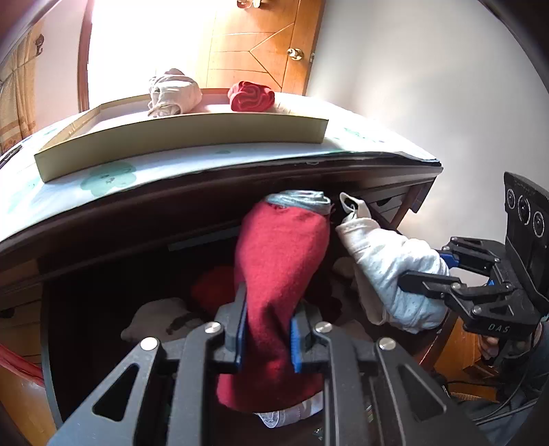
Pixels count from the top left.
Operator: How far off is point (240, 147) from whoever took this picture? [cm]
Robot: 17.0
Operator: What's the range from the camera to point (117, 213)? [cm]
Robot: 10.5
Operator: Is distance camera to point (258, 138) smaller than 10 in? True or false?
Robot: True
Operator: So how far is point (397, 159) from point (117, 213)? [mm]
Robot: 353
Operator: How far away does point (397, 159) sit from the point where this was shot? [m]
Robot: 0.269
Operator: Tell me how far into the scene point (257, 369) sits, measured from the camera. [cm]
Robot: 8.1
